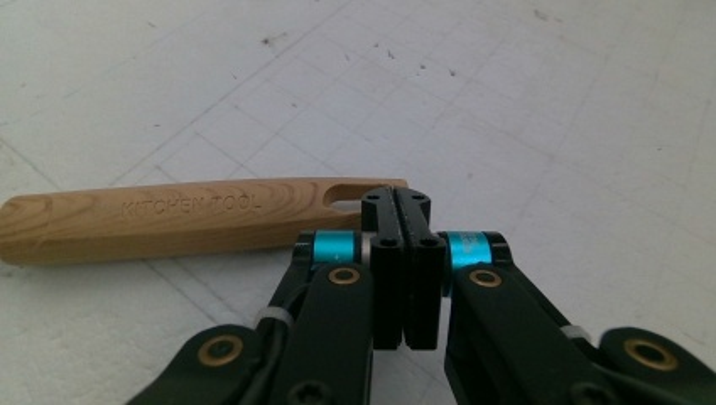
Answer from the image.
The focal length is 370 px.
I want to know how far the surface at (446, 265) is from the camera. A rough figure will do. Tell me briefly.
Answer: It's roughly 0.08 m from the lens.
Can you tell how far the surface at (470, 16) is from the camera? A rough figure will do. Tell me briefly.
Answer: Around 0.20 m.
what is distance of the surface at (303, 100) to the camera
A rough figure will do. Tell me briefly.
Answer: It's roughly 0.16 m from the lens.
